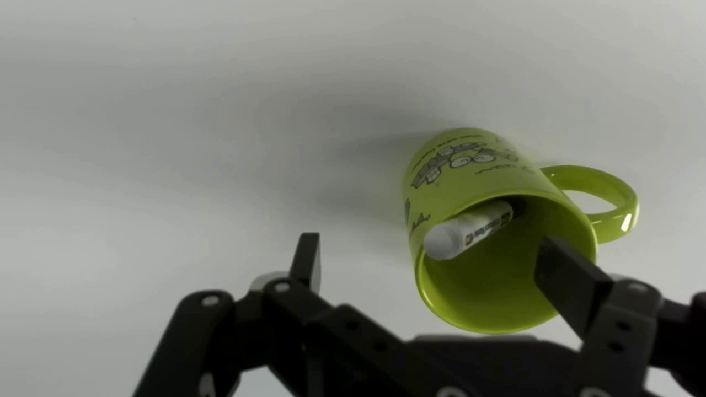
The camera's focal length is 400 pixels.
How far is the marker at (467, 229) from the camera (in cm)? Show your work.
True size ≈ 1.5 cm
Opposite edges: (460, 214), (474, 244)
Apparent size = √((474 - 460)² + (244 - 214)²) = 33 px
Depth = focal length × true size / apparent size = 400 × 1.5 / 33 = 18.2 cm
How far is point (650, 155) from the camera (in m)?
0.265
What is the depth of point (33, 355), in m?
0.369
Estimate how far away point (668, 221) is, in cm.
28.7
